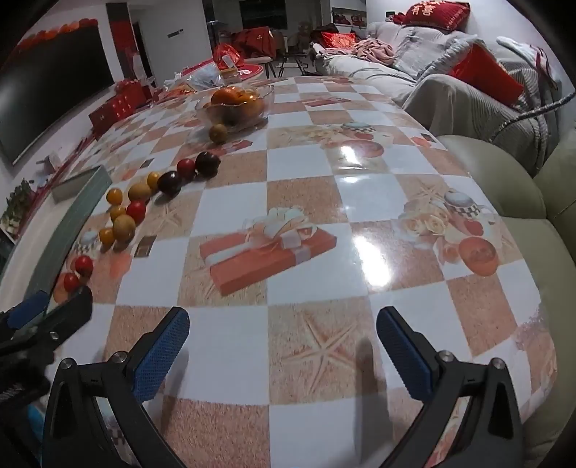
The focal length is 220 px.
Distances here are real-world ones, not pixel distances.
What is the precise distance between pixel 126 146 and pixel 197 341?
0.434 metres

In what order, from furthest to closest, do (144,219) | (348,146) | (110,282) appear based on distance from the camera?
(348,146), (144,219), (110,282)

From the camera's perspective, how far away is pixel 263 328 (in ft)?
0.413

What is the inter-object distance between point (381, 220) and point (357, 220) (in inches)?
0.87

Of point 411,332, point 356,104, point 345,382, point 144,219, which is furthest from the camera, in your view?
point 356,104

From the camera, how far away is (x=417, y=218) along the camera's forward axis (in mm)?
173

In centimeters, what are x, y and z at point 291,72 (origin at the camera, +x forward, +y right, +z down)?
(245.8, 7.0, -220.5)

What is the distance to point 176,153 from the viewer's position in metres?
0.279

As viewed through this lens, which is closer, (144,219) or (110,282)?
(110,282)

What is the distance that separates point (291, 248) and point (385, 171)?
0.139 m

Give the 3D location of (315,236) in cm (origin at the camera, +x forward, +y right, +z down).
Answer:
(16.8, 2.1, 0.2)

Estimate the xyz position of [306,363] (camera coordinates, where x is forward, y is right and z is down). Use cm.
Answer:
(11.0, 1.1, 7.3)

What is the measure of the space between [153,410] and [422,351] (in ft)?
0.498

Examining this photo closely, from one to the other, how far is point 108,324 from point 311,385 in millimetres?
162

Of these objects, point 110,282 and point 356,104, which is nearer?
point 110,282

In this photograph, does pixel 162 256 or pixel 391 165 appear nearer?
pixel 162 256

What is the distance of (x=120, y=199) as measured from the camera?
219mm

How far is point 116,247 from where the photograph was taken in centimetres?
17.8

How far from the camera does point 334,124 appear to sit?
290 millimetres

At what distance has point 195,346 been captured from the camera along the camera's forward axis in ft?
0.390

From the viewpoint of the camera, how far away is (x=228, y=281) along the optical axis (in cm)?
14.8

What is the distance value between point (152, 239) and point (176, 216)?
0.106ft

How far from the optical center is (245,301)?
13.8 cm
